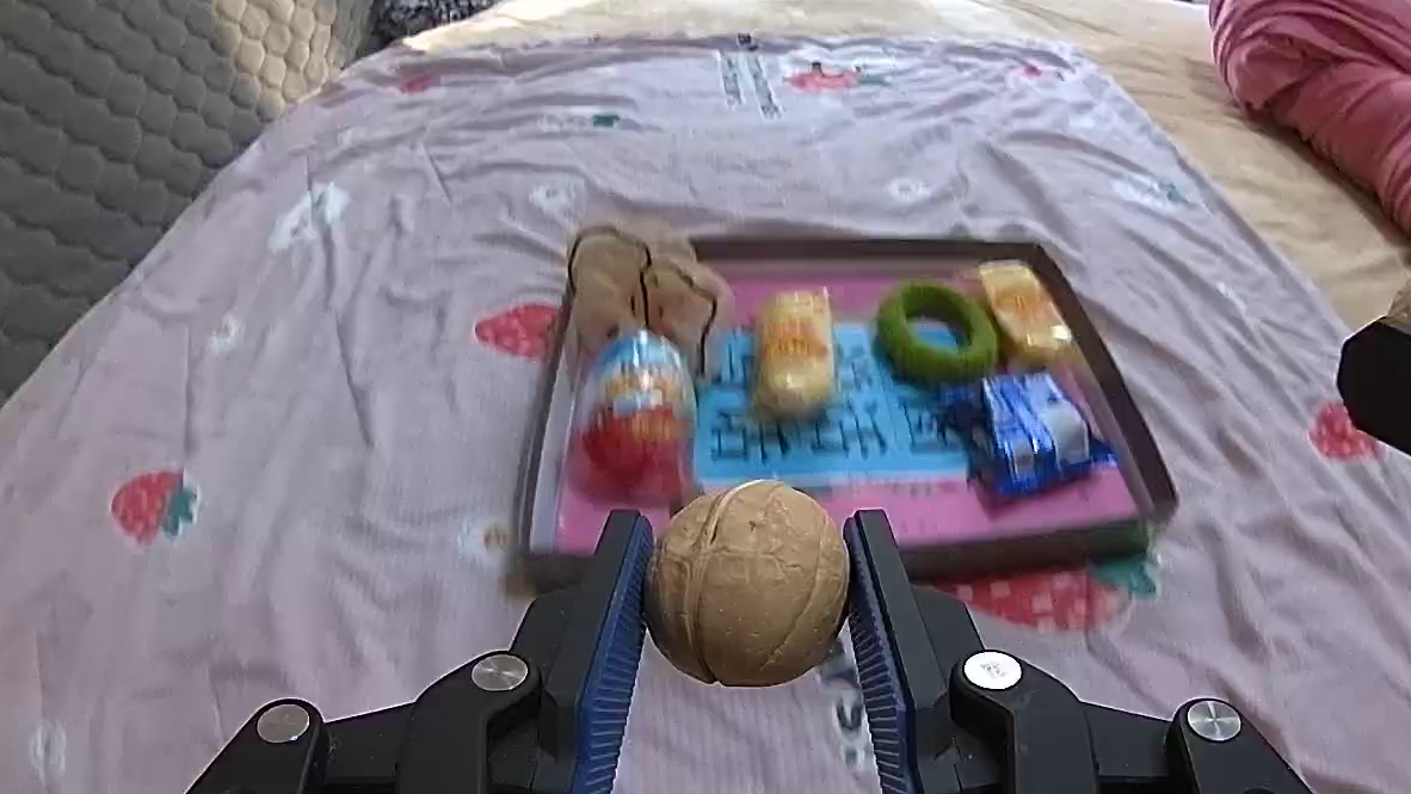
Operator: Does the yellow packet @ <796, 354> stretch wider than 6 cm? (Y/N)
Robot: N.
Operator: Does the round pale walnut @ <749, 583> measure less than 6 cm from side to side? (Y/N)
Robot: Y.
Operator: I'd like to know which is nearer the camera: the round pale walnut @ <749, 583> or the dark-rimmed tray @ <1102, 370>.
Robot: The round pale walnut.
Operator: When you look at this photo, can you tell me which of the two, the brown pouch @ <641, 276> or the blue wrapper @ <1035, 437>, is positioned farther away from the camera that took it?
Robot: The brown pouch.
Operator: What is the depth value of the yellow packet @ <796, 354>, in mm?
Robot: 381 mm.
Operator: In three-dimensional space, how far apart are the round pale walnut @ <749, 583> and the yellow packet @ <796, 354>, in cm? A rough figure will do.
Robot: 28 cm.
